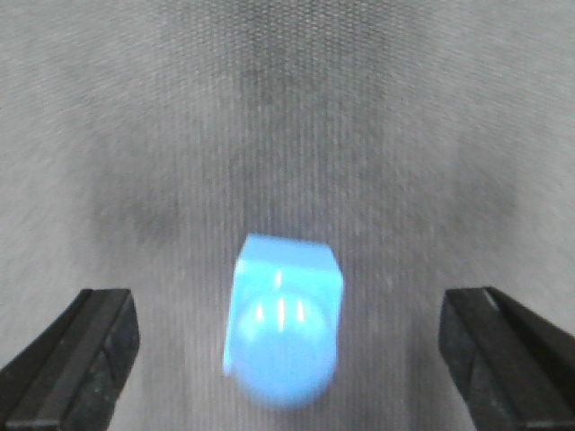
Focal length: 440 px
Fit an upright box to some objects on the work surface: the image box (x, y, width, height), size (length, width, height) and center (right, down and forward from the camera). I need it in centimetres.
1. blue plastic object: [223, 234, 120, 174]; [6.6, 3.1, 5.2]; [-0.3, 4.3, 14.5] cm

